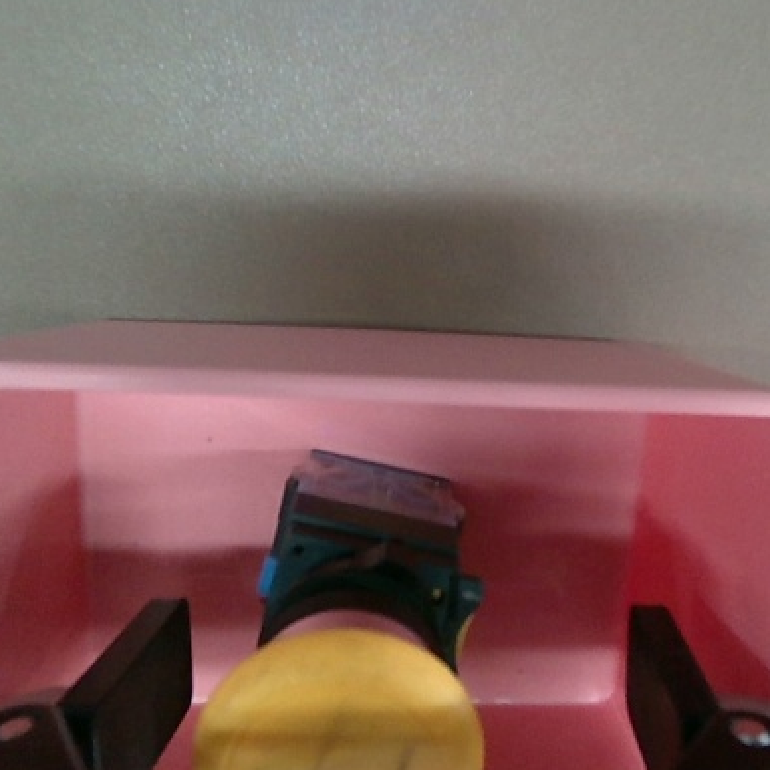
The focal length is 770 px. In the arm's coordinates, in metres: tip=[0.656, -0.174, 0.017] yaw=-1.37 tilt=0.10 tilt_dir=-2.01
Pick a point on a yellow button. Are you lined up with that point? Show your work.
Yellow button: pixel (338, 749)
Going straight down, the gripper lands at: (414, 584)
Offset right in the image ≈ -0.011 m
Offset up in the image ≈ 0.021 m (measured parallel to the ground, though from here the point appears below the landing spot)
Image right, in the arm's axes = (cos(yaw), sin(yaw)) = (cos(-1.37), sin(-1.37)) = (0.199, -0.980)
Image up, in the arm's axes = (-sin(yaw), cos(yaw)) = (0.980, 0.199)
Move = offset right × image right + offset up × image up = -0.011 × (0.199, -0.980) + 0.021 × (0.980, 0.199) = (0.018, 0.015) m
Target = tip + move = (0.656, -0.174) + (0.018, 0.015) = (0.674, -0.159) m
Length of the move = √(0.018² + 0.015²) = 0.023 m
Lined up (within 0.02 m)? 0.023 ≥ 0.02, so no
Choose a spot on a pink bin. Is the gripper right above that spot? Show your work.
Pink bin: pixel (759, 481)
Going straight down, the gripper lands at: (414, 584)
Offset right in the image ≈ 0.060 m
Offset up in the image ≈ 0.041 m
Image right, in the arm's axes = (cos(yaw), sin(yaw)) = (cos(-1.37), sin(-1.37)) = (0.199, -0.980)
Image up, in the arm's axes = (-sin(yaw), cos(yaw)) = (0.980, 0.199)
Move = offset right × image right + offset up × image up = 0.060 × (0.199, -0.980) + 0.041 × (0.980, 0.199) = (0.052, -0.051) m
Target = tip + move = (0.656, -0.174) + (0.052, -0.051) = (0.708, -0.225) m
Length of the move = √(0.052² + (-0.051)²) = 0.073 m
Lined up (within 0.02 m)? 0.073 ≥ 0.02, so no
